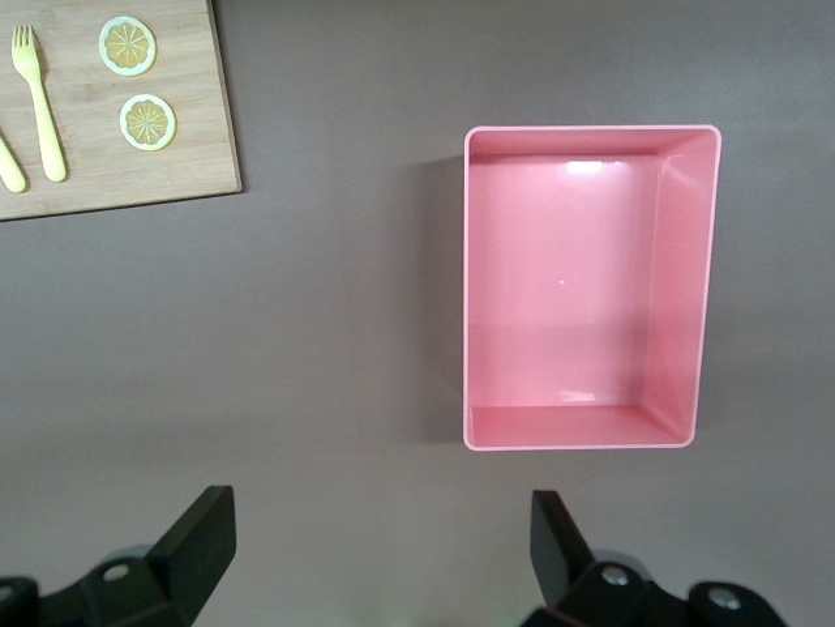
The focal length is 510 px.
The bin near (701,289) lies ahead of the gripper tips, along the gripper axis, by 34 centimeters.
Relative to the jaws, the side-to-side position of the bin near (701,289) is 29 centimeters to the right.
